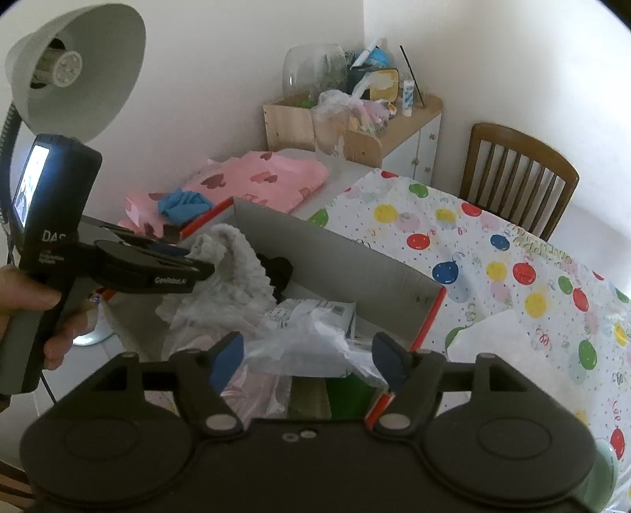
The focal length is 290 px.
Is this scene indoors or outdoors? Indoors
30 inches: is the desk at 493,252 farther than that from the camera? No
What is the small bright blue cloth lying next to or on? The pink patterned material
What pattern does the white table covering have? It has colourful balloon-like dots in red, green, yellow and blue.
